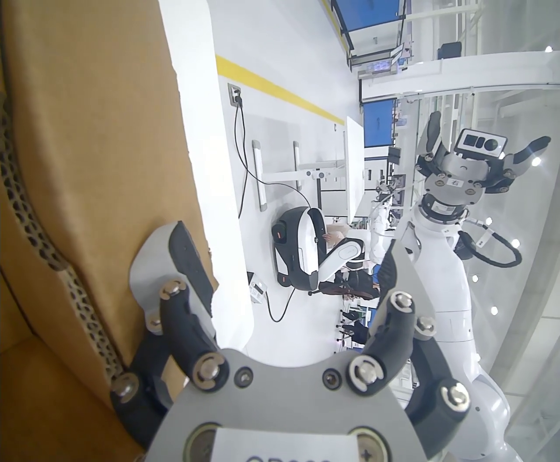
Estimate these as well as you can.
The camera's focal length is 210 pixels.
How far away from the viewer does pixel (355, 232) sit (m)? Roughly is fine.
1.76 metres from the camera.
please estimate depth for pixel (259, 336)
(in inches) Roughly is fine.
Roughly 71 inches from the viewpoint.
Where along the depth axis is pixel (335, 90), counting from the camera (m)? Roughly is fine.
I'd estimate 3.51 metres.
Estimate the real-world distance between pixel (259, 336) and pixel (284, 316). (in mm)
455 millimetres or so.
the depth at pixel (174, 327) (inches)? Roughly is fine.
About 3 inches.
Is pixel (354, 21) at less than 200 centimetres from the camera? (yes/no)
No.
